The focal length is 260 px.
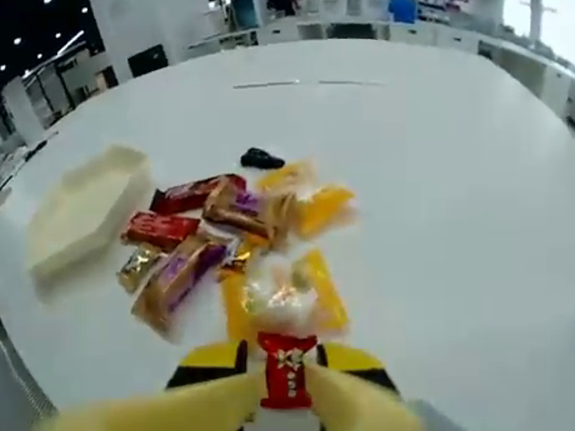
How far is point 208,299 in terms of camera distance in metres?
0.169

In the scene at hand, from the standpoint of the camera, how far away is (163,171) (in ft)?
0.990

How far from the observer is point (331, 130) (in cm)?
30.2

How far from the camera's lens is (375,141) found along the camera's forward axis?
0.274 metres

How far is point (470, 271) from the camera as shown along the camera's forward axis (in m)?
0.149

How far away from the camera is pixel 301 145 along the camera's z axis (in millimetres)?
287

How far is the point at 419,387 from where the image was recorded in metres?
0.107

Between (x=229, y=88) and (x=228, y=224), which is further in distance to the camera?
(x=229, y=88)

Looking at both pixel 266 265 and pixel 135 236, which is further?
pixel 135 236

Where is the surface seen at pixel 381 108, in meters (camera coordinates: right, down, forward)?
(0.134, -0.154, 0.335)

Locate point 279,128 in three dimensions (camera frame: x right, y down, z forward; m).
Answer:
(-0.010, -0.113, 0.327)

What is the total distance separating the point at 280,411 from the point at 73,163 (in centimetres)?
61.3

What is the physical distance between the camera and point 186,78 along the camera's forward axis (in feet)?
2.331

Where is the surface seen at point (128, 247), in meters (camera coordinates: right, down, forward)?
(-0.151, 0.030, 0.216)

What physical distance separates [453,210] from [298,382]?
178mm

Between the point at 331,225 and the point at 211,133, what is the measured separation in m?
0.244

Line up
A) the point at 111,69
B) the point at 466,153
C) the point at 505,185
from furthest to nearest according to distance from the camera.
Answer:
the point at 111,69
the point at 466,153
the point at 505,185

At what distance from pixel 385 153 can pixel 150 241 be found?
0.801 feet

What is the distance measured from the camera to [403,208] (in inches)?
7.88

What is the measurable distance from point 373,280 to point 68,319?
263 mm

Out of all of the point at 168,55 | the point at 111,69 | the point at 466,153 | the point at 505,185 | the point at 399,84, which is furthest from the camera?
the point at 111,69

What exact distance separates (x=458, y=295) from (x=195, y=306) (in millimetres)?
178

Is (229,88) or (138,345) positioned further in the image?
(229,88)
